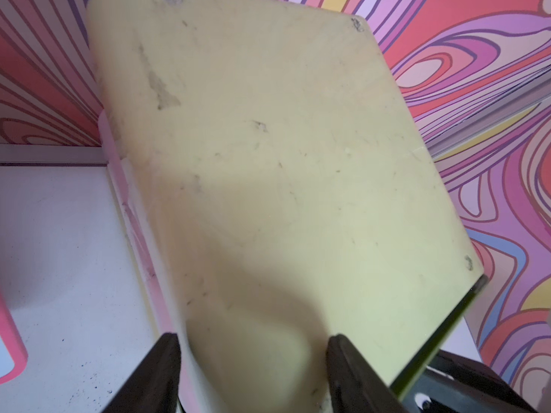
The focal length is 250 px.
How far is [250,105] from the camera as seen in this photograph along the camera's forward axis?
10.8cm

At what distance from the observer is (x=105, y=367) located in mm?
225

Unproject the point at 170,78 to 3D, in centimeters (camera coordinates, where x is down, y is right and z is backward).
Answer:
(-4.6, -4.1, -9.5)

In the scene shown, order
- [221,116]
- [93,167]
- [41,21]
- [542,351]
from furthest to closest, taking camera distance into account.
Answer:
[542,351] → [93,167] → [41,21] → [221,116]

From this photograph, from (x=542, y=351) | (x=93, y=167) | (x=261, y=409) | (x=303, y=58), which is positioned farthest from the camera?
(x=542, y=351)

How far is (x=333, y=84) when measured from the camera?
14.2cm

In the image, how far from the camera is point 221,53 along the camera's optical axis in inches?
4.25

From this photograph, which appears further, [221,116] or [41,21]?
[41,21]

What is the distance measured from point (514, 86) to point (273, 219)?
59.9cm

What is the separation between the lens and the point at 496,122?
527mm

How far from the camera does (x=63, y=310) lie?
22.2 cm

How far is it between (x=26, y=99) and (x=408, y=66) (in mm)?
446

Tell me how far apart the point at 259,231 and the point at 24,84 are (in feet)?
0.873

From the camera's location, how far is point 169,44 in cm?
9.8

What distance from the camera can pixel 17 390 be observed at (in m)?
0.192

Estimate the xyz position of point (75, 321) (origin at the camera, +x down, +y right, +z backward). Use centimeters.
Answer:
(10.1, -18.7, -22.4)

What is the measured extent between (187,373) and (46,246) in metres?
0.245

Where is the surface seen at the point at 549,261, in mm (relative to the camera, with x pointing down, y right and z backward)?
(92, 486, -483)

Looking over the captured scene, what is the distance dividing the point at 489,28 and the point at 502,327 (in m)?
0.519

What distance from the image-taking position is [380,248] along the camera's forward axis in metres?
0.126

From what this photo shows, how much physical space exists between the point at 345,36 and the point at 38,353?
13.21 inches

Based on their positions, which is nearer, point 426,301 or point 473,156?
point 426,301

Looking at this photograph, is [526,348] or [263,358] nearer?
[263,358]
